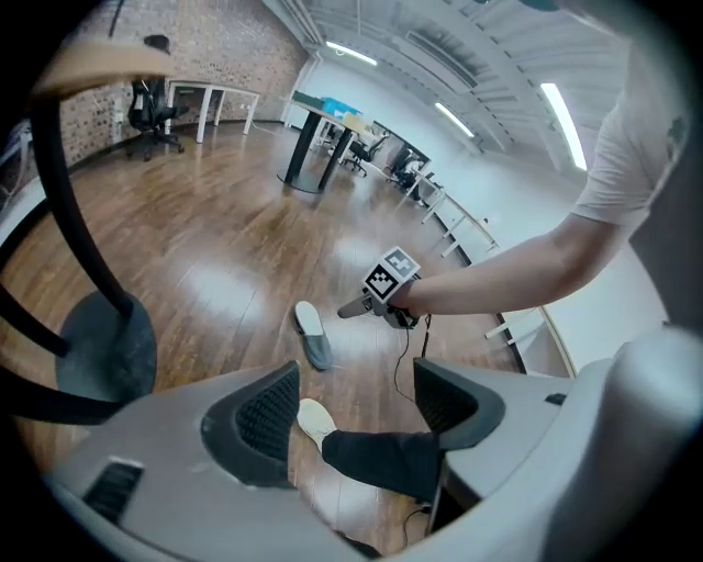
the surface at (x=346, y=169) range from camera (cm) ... 320
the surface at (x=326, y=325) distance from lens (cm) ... 81
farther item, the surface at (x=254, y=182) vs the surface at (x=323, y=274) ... surface at (x=254, y=182)
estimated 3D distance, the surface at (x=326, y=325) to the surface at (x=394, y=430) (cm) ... 62
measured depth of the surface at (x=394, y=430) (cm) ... 60
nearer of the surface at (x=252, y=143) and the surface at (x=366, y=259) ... surface at (x=366, y=259)
